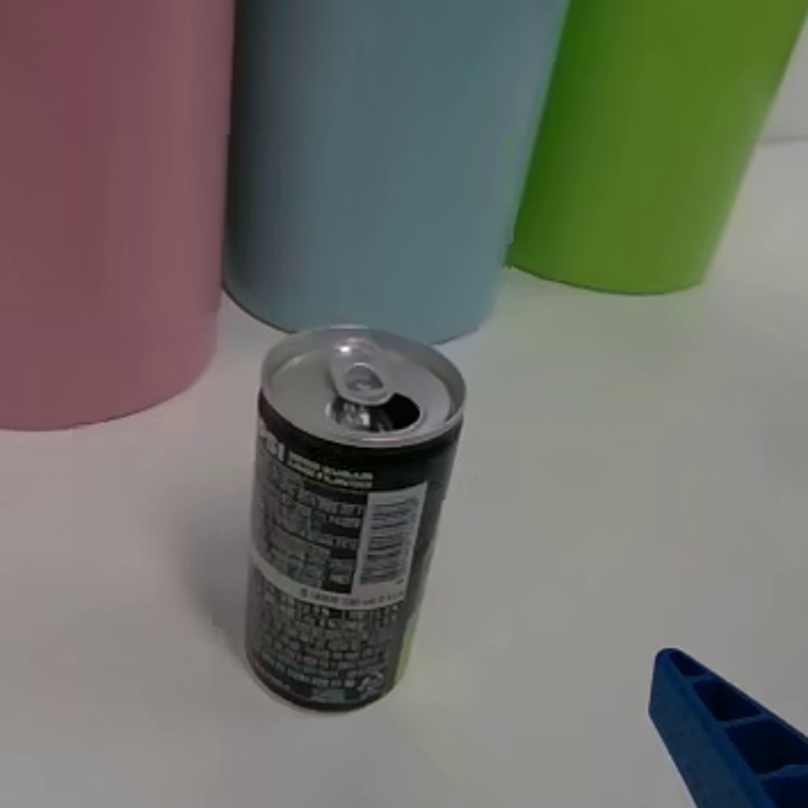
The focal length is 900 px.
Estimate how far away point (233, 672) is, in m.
0.278
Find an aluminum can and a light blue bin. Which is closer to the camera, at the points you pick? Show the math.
Aluminum can: at (352, 519), depth ≈ 22.1 cm
Light blue bin: at (400, 62), depth ≈ 35.8 cm
Compare the depths: 22.1 < 35.8
Answer: aluminum can
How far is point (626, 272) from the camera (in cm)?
50.6
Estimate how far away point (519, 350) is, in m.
0.456
